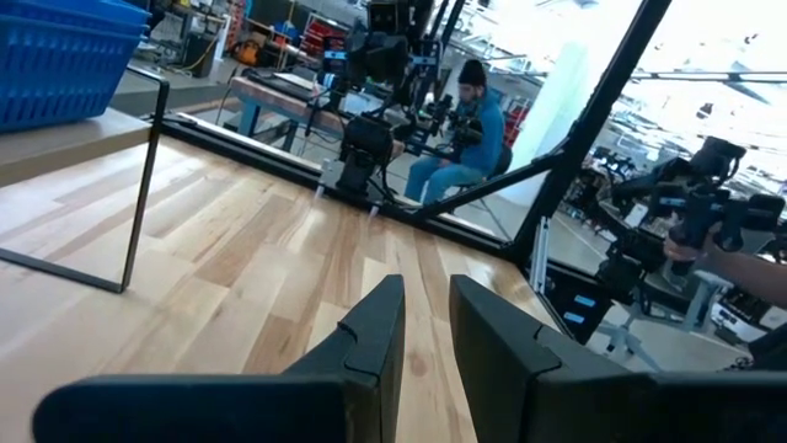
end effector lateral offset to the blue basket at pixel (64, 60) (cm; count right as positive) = -17.7
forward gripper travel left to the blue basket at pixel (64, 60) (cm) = 11.6
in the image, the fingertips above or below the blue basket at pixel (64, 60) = below
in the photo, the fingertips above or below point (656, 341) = above
